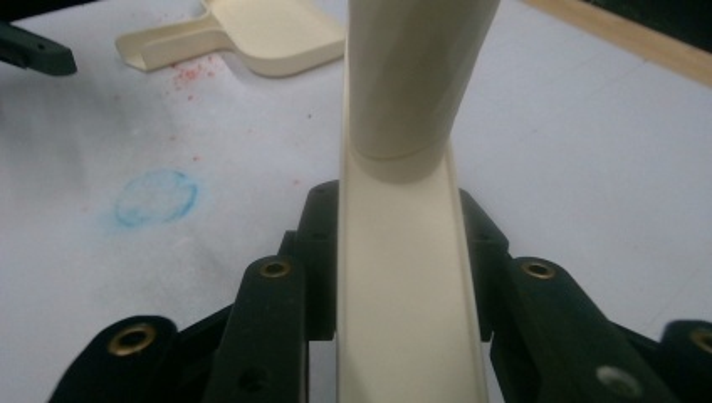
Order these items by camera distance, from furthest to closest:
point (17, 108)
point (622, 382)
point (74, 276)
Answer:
1. point (17, 108)
2. point (74, 276)
3. point (622, 382)

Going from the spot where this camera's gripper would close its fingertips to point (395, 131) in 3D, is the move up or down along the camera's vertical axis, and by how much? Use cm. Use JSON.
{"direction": "up", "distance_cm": 2.2}

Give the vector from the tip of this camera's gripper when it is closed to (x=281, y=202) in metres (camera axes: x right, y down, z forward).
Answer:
(-0.053, -0.006, 0.108)

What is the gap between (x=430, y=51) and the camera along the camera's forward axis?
2.56 inches

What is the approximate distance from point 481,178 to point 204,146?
7.29 inches

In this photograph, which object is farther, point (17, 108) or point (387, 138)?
point (17, 108)

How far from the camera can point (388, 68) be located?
70 millimetres

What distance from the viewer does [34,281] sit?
0.622 feet

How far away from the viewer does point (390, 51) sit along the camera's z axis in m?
0.067

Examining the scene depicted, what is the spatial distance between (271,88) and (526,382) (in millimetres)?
274

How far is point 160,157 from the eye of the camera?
0.243m

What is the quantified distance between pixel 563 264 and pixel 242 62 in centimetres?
28.2

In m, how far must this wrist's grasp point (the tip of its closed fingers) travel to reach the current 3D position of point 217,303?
0.113

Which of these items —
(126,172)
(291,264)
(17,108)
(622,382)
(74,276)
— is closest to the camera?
(622,382)

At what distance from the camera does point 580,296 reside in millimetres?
64

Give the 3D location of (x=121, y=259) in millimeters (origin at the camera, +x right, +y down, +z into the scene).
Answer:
(-127, 32, 197)

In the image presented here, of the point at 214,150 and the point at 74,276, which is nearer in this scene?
the point at 74,276

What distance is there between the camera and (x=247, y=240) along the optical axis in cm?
20.3

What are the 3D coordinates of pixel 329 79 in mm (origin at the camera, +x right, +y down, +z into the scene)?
(-21, -98, 295)

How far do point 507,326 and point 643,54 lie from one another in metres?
0.402

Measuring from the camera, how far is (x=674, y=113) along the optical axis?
26.9cm

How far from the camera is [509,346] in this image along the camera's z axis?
67mm

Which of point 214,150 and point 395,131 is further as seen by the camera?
point 214,150

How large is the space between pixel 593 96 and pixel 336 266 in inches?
11.51

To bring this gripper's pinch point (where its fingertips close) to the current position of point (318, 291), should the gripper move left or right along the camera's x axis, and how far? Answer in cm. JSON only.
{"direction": "left", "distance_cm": 1.7}

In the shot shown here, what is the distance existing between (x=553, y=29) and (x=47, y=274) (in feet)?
1.417

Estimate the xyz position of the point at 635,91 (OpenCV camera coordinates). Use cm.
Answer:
(22.0, -8.6, 28.5)
